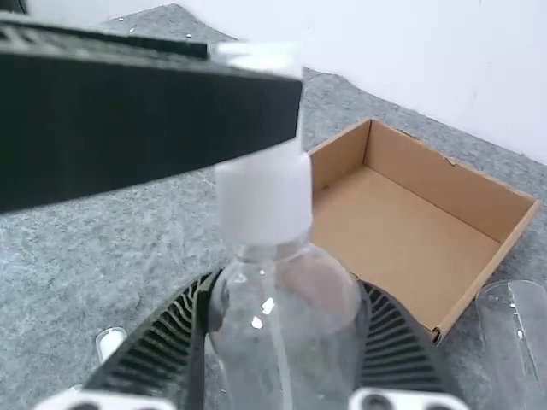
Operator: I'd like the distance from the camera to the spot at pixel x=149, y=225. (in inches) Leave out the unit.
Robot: 13.9
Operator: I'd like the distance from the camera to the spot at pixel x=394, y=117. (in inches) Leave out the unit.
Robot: 21.3
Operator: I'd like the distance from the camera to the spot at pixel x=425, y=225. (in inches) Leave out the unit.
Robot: 15.4
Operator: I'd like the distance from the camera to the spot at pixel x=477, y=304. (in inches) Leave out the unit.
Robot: 12.2
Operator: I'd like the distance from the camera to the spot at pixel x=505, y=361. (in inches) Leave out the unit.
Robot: 11.0
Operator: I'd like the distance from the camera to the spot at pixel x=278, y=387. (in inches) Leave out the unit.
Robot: 4.1
